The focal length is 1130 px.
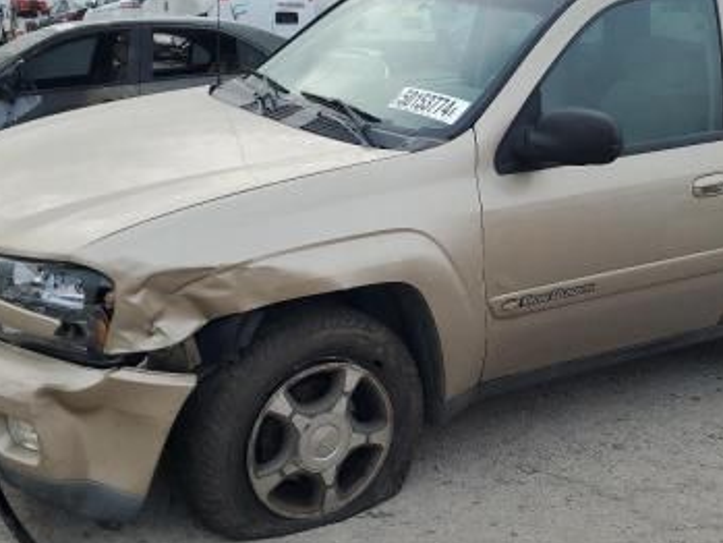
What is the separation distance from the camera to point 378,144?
367cm

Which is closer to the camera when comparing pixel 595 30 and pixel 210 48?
pixel 595 30

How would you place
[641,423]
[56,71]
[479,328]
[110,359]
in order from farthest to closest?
1. [56,71]
2. [641,423]
3. [479,328]
4. [110,359]

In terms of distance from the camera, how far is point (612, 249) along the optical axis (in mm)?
3909

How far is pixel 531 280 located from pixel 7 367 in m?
1.65

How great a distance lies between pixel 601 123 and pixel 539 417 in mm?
1451

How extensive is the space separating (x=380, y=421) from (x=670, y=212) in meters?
1.32

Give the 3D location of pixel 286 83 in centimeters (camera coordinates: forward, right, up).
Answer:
(452, -29, 74)

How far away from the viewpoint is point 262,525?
3509 mm

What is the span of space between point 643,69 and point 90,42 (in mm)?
4891

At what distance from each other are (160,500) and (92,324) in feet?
3.03

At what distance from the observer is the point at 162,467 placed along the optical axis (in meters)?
3.87

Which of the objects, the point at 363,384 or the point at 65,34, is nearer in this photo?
the point at 363,384

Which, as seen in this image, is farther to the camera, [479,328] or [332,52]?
[332,52]

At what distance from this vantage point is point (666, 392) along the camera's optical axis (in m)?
4.82

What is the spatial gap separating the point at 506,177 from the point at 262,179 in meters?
0.82

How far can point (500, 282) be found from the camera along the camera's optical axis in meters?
3.69

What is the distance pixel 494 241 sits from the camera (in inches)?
143

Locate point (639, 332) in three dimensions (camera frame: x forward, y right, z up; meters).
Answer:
(4.20, 1.05, -0.23)

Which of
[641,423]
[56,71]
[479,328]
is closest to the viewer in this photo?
[479,328]

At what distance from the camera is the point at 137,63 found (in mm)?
7983

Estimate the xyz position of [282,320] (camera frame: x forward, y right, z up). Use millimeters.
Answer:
(3400, -232, -145)

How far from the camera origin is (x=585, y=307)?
394 cm
